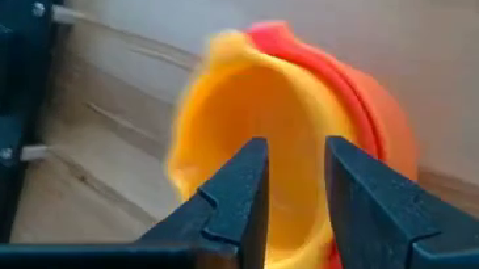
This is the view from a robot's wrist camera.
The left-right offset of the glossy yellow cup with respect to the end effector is 1.3 cm left.
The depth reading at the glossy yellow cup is 15.7 cm.
